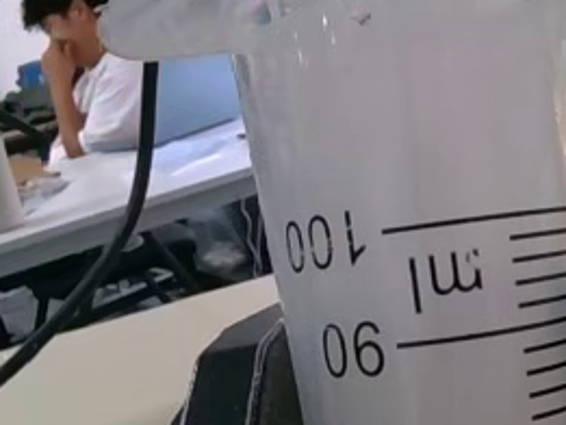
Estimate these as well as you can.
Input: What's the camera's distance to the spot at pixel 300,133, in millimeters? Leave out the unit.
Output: 78
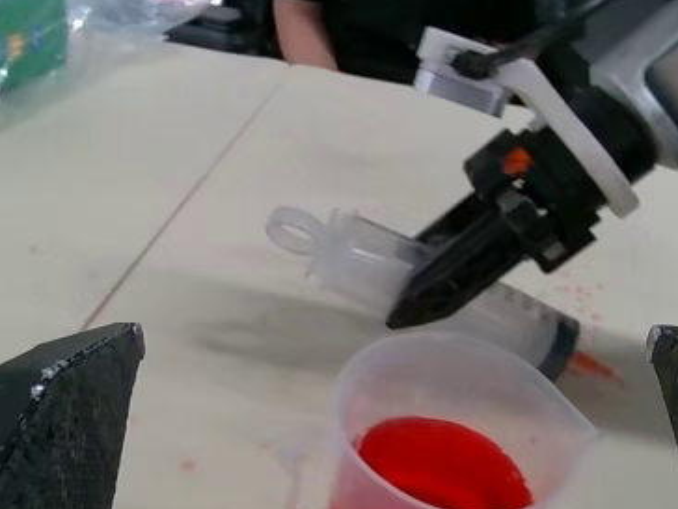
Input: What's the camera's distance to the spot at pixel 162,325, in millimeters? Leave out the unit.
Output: 370
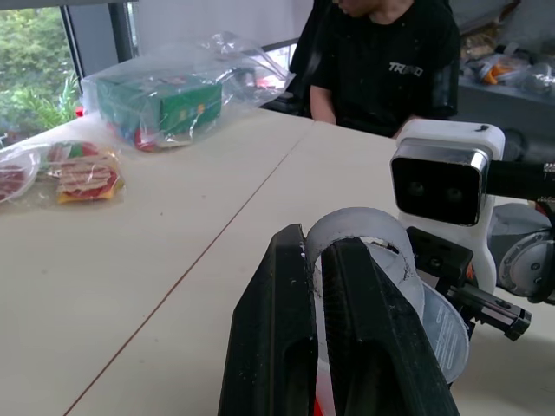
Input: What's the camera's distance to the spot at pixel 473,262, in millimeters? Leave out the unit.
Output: 182
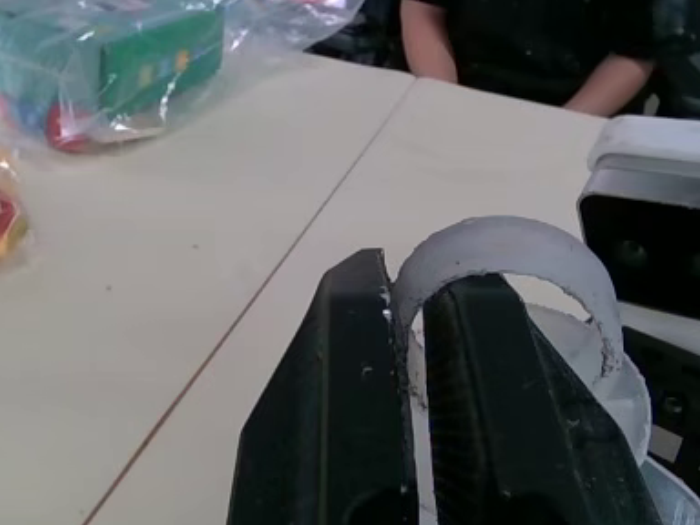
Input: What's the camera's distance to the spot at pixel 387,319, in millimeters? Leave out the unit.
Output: 76
